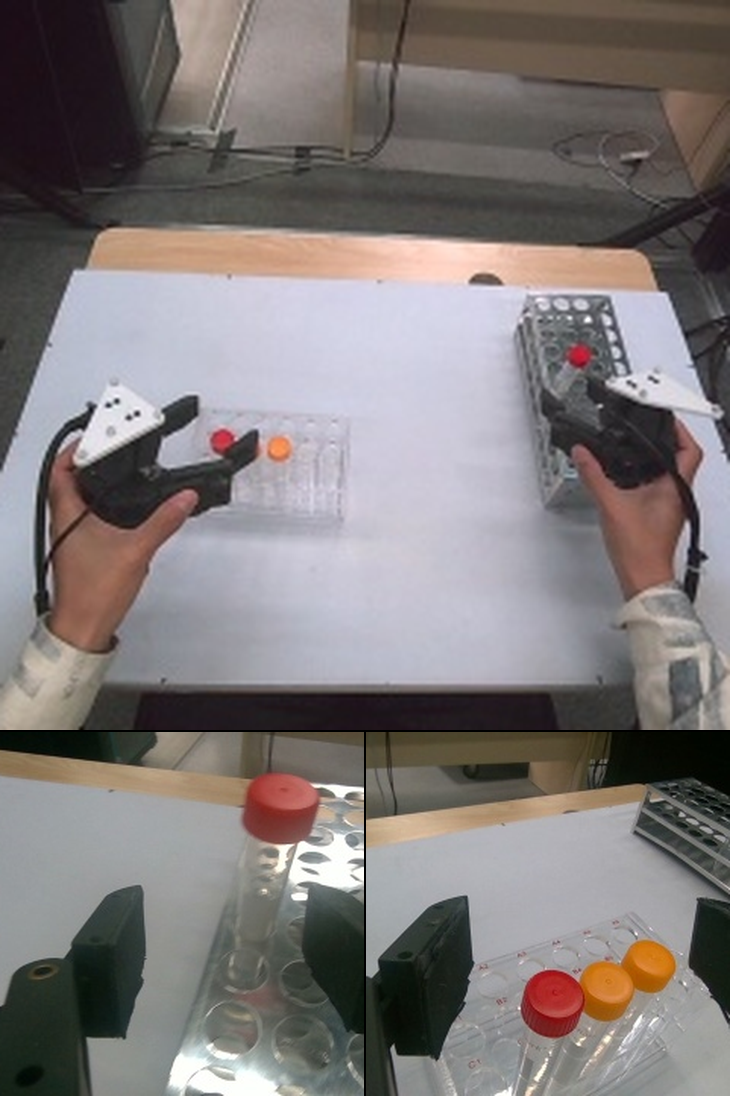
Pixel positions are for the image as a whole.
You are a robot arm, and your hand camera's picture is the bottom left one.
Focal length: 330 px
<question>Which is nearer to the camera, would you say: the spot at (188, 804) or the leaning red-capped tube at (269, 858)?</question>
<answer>the leaning red-capped tube at (269, 858)</answer>
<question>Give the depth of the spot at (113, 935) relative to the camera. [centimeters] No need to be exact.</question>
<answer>7 centimeters</answer>
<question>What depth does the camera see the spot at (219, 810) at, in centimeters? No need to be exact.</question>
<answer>33 centimeters</answer>
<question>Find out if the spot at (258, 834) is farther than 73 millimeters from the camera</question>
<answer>yes</answer>
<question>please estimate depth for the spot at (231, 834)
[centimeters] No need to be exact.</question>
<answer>30 centimeters</answer>
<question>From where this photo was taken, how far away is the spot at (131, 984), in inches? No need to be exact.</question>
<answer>3 inches</answer>
